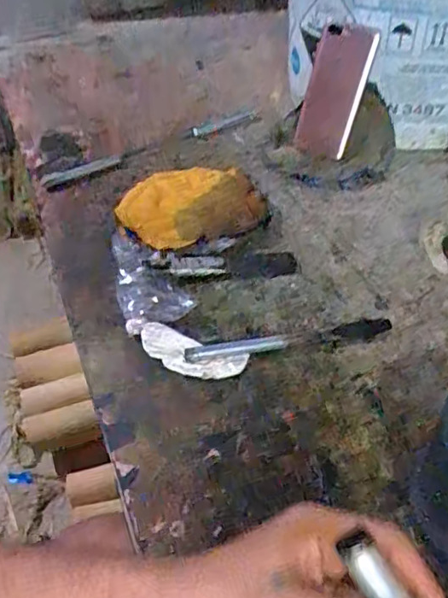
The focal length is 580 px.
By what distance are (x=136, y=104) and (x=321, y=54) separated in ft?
1.613

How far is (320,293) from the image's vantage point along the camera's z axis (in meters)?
0.574

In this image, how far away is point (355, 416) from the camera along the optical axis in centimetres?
46.7

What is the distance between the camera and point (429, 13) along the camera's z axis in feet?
2.186

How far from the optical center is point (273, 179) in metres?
0.707

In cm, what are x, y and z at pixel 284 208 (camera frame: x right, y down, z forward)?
(6.8, -9.9, 67.1)

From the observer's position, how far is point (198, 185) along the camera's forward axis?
683 mm

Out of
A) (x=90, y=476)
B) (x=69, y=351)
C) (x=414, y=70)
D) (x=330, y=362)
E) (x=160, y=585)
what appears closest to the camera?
(x=160, y=585)

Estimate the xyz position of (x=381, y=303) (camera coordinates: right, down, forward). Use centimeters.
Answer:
(14.9, 0.6, 55.9)

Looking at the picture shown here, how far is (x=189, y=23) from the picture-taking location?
93.3cm

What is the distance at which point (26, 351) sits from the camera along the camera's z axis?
1.128 metres

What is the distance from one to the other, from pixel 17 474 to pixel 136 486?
2.322ft

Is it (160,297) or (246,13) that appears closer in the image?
(160,297)

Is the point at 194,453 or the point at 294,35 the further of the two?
the point at 294,35

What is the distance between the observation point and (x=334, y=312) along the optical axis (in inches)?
21.78

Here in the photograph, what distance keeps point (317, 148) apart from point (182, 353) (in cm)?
35.7

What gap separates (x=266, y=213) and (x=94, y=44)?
24.26 inches

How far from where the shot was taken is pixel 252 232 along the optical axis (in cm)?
63.6

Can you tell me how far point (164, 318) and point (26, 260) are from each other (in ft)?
3.080

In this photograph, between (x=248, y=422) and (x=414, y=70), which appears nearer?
(x=248, y=422)

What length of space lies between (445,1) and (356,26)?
9.1 cm

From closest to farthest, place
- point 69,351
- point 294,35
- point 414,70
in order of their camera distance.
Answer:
point 414,70
point 294,35
point 69,351

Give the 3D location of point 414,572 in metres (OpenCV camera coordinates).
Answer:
(0.090, 0.129, 0.261)
